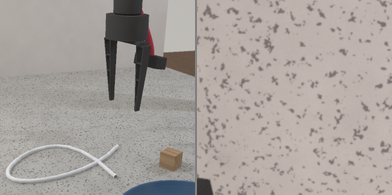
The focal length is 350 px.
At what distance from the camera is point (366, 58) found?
13.9cm

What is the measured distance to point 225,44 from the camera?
15.4cm

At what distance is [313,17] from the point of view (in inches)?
5.52

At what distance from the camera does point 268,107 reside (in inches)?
6.16
